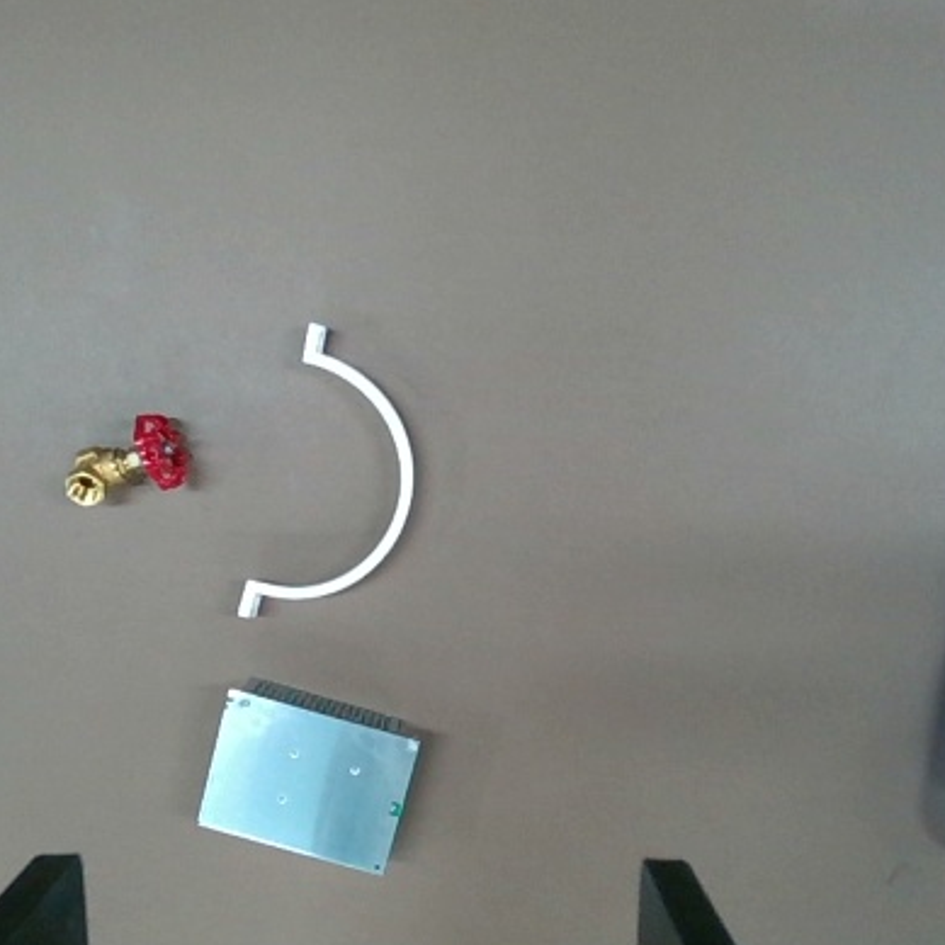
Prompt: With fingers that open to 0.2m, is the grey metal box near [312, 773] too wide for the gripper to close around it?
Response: no

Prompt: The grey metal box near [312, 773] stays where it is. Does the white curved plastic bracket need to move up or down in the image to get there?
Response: down

